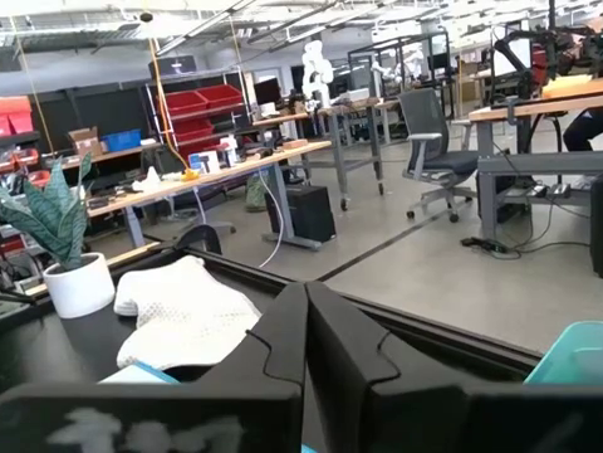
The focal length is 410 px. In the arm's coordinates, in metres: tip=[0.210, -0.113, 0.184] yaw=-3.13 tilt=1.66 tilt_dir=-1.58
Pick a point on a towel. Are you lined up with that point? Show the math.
Towel: at (195, 313)
Where the gripper would land if lowered straight down: below the image
Gap right in the image ≈ -0.134 m
Gap up in the image ≈ 0.363 m
Image right, in the arm's axes = (cos(yaw), sin(yaw)) = (cos(-3.13), sin(-3.13)) = (-1.000, -0.012)
Image up, in the arm's axes = (-sin(yaw), cos(yaw)) = (0.012, -1.000)
Move = gap right · image right + gap up · image up = -0.134 · (-1.000, -0.012) + 0.363 · (0.012, -1.000) = (0.138, -0.361) m
Goal = tip + move = (0.210, -0.113) + (0.138, -0.361) = (0.348, -0.474) m
Length of the move = √(0.138² + (-0.361)²) = 0.386 m
Lined up (within 0.02 m)? 0.386 ≥ 0.02, so no
